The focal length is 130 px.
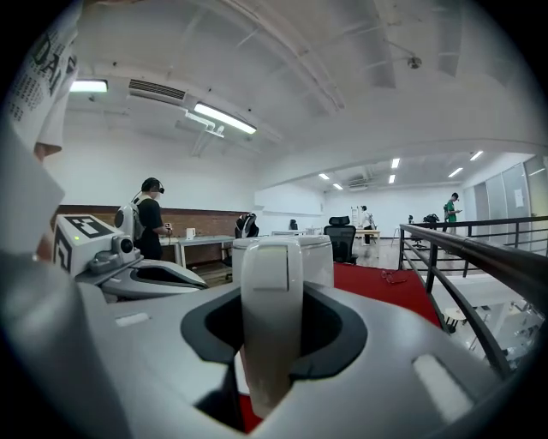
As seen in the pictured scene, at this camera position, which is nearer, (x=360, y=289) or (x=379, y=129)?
(x=360, y=289)

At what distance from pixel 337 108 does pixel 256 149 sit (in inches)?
90.18

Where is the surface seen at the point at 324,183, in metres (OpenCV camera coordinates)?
(2.045, -1.470, 5.289)

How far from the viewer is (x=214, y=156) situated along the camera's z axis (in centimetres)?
296.9

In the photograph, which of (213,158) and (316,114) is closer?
(316,114)

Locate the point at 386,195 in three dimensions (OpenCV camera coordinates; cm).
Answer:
(462.2, -88.6, 441.0)

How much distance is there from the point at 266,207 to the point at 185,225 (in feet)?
7.976

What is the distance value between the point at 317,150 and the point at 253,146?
5.984ft

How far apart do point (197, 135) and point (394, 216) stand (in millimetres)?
7172

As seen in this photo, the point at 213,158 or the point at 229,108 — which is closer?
the point at 229,108

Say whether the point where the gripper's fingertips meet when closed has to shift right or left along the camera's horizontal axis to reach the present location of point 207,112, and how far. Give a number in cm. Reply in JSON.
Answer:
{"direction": "left", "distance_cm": 104.3}

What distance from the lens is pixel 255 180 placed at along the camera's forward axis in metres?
3.777

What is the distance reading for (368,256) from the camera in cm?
302.3

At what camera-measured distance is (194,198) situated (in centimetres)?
268.2

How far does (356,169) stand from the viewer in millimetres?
4542

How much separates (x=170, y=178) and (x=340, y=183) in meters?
6.092

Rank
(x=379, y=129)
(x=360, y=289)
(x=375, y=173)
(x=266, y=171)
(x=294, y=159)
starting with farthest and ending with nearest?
(x=375, y=173) → (x=266, y=171) → (x=294, y=159) → (x=379, y=129) → (x=360, y=289)

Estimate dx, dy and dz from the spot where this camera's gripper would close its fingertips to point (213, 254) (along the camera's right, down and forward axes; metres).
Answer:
(-1.584, 0.885, 2.865)

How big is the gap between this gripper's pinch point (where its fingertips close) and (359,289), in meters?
0.674

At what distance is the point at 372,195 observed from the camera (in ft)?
15.886

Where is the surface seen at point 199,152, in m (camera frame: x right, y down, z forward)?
(-1.752, -1.457, 2.453)

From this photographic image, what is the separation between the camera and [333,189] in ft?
19.353

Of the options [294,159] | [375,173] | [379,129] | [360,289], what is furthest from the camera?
[375,173]

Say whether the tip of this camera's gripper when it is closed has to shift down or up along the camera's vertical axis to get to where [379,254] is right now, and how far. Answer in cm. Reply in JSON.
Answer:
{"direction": "down", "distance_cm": 104.3}

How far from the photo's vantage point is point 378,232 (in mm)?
2895

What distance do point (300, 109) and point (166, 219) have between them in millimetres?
3633

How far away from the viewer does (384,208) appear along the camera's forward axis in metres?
4.492
